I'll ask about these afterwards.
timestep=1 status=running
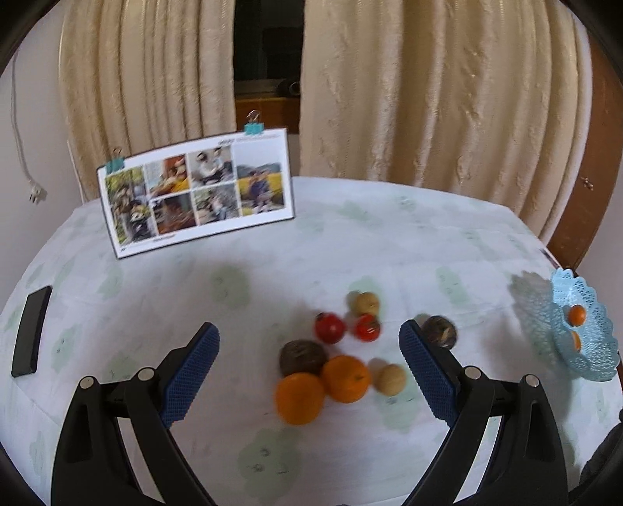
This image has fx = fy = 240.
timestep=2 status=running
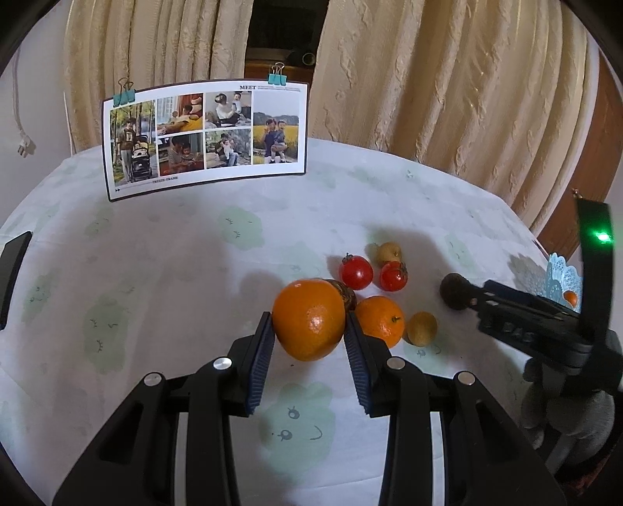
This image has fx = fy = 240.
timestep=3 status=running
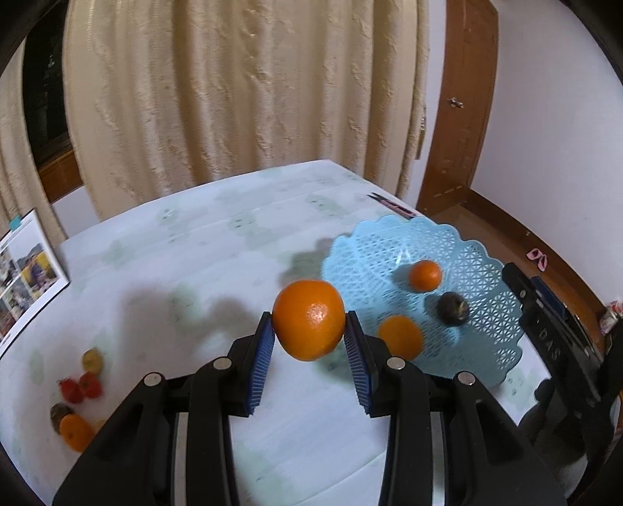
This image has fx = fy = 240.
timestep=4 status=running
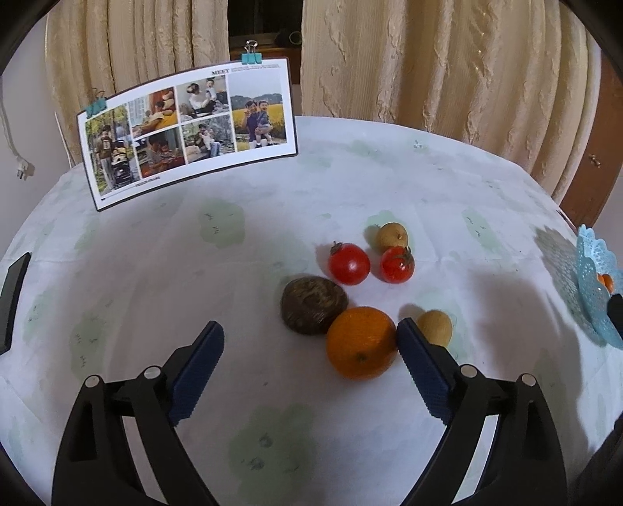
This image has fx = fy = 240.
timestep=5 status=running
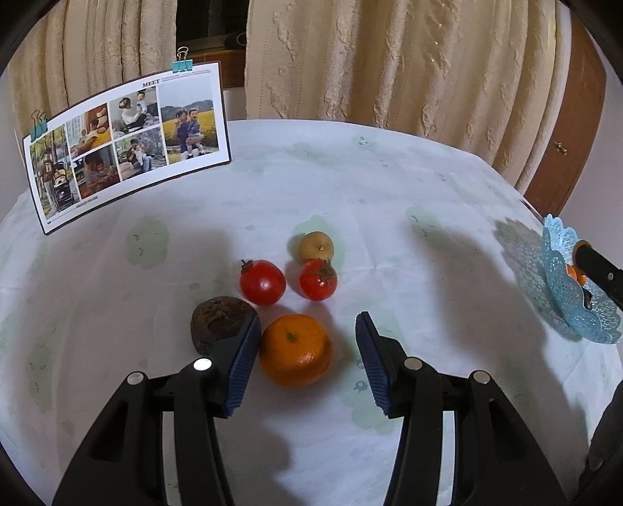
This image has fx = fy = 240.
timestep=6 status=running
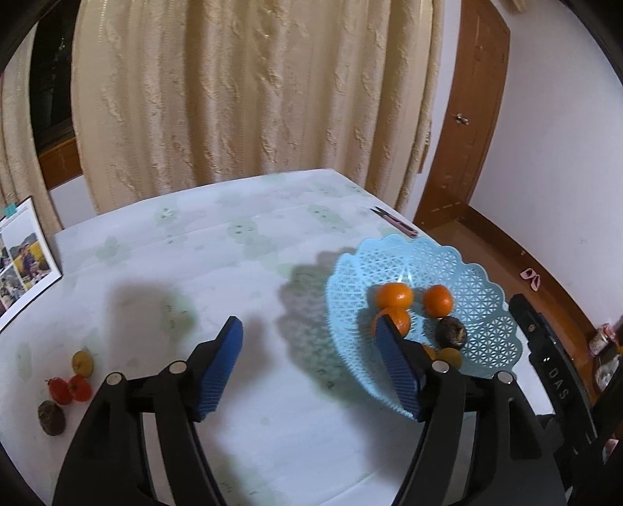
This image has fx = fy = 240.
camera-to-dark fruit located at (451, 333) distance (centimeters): 20.5
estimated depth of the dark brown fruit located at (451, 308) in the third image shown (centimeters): 20.9
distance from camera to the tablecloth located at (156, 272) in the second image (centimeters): 17.9
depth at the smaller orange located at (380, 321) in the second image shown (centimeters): 14.9
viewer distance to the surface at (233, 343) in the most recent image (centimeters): 10.0
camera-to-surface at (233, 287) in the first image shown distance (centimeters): 26.0
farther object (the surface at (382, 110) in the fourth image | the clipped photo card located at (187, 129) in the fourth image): surface at (382, 110) in the fourth image
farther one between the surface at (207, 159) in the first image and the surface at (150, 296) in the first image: surface at (207, 159) in the first image
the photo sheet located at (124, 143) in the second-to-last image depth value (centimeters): 19.8
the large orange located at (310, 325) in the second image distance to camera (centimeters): 10.3
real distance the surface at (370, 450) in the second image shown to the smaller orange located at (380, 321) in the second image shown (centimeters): 8.8
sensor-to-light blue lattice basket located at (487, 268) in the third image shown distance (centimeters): 22.6
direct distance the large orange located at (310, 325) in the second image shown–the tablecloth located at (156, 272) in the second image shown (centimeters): 15.5
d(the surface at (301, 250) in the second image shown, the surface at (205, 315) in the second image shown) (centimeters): 10.9
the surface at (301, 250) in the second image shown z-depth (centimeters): 22.9
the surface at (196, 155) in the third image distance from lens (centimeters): 55.7
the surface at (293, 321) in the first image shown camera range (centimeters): 23.1
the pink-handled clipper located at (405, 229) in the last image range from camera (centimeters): 38.2
